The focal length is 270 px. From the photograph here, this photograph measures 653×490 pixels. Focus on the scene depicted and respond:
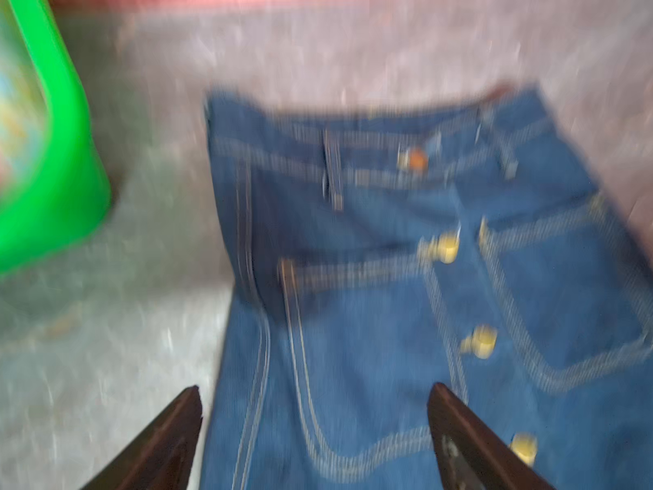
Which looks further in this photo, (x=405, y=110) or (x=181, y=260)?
(x=405, y=110)

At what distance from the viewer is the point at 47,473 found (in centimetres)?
16.8

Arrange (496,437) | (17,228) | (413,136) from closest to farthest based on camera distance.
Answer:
(496,437), (17,228), (413,136)

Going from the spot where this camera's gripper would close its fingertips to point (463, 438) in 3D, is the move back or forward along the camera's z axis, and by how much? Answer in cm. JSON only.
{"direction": "back", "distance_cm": 2.0}

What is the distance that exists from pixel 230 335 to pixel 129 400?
0.077m

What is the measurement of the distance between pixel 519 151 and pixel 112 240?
0.361 meters

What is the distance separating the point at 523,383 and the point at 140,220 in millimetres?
306

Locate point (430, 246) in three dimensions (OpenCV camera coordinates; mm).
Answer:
(82, 1, 222)

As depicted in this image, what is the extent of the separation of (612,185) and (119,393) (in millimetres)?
469

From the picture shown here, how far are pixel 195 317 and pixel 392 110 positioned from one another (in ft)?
0.799

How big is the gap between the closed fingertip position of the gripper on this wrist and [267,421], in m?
0.107

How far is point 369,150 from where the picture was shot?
0.817 feet

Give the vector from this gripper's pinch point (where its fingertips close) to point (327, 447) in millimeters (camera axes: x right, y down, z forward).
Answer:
(5, 69, 80)

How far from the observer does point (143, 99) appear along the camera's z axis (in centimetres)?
23.0

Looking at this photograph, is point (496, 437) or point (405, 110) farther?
point (405, 110)

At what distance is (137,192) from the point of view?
0.213 metres

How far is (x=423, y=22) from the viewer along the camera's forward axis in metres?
0.299

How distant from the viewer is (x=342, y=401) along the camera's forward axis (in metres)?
0.178

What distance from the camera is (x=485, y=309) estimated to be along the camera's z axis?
0.215m

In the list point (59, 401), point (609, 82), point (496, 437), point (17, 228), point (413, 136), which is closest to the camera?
point (496, 437)

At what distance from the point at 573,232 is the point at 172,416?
318 millimetres

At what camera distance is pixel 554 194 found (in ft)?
0.861

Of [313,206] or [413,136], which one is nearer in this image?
[313,206]

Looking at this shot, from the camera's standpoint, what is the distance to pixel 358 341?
19.1cm

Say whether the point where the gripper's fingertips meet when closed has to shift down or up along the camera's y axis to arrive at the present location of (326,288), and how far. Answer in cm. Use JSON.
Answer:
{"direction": "up", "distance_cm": 2.1}

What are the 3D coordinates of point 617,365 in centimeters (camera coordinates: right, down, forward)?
(21.5, 8.3, 21.4)

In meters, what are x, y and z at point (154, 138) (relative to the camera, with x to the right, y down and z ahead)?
(-0.144, -0.084, 0.224)
